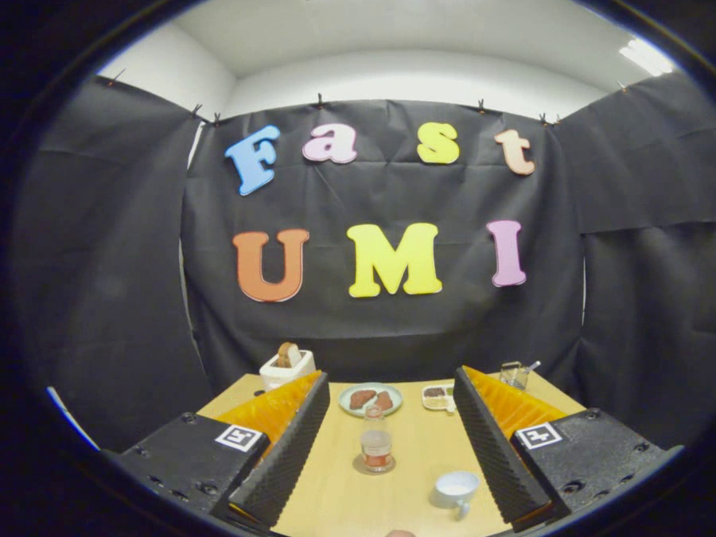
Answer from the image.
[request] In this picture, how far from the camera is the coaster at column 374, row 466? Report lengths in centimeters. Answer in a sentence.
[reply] It's roughly 39.4 cm from the lens.
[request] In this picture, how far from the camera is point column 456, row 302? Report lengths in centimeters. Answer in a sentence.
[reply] It's roughly 93.3 cm from the lens.
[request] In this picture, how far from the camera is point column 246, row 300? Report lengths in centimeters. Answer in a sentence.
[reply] It's roughly 97.2 cm from the lens.
